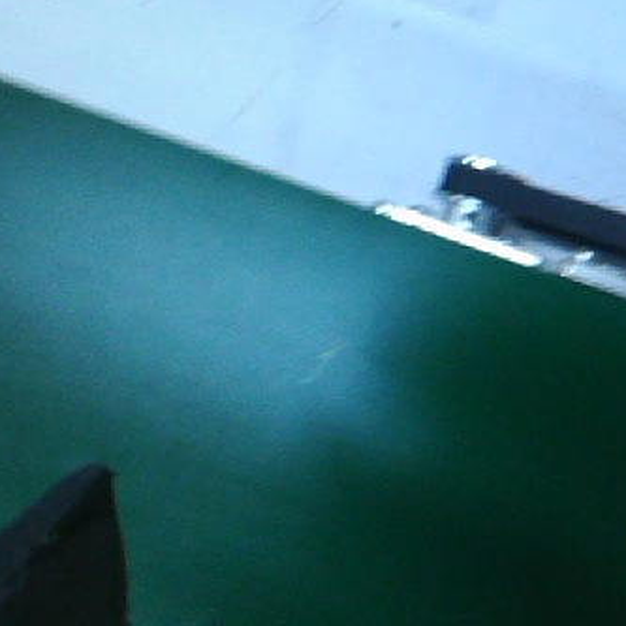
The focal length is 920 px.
Please say distance from gripper finger tip until the green conveyor belt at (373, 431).
=> Approximately 12.1 cm
